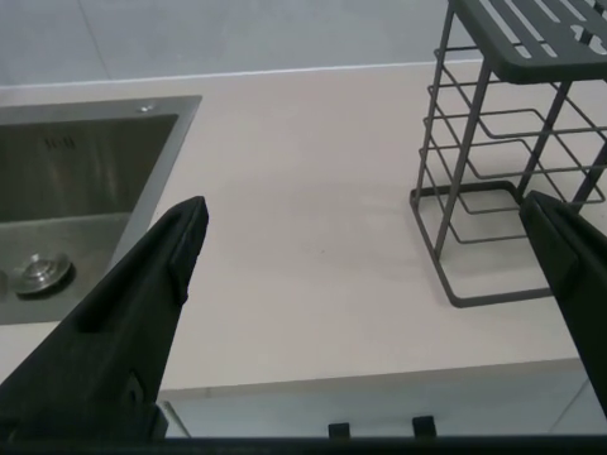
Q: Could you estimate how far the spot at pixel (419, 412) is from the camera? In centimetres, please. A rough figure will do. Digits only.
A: 35
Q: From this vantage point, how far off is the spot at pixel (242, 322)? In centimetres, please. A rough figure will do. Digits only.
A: 33
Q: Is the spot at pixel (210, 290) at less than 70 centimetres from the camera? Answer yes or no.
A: Yes.
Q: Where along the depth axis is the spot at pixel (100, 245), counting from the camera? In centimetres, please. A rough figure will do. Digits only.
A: 66
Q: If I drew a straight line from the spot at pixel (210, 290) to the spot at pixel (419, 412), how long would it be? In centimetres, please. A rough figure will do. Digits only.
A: 21
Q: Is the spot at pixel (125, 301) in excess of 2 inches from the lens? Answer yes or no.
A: Yes.
